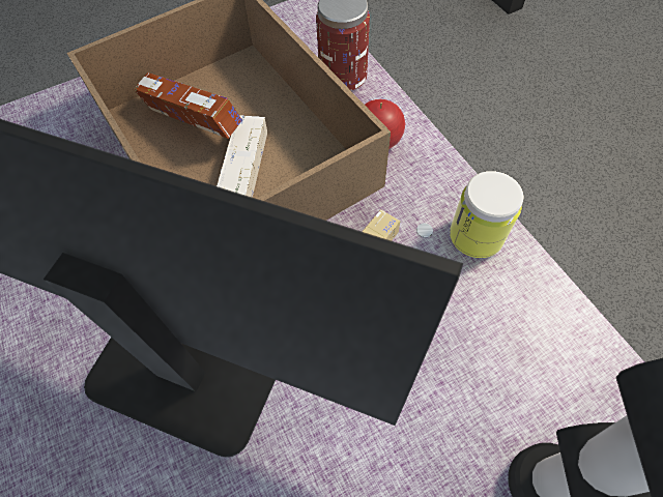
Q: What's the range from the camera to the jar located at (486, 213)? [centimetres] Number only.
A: 61.9
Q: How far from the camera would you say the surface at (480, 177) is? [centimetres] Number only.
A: 64.4
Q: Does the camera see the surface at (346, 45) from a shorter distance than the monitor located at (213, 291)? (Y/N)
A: N
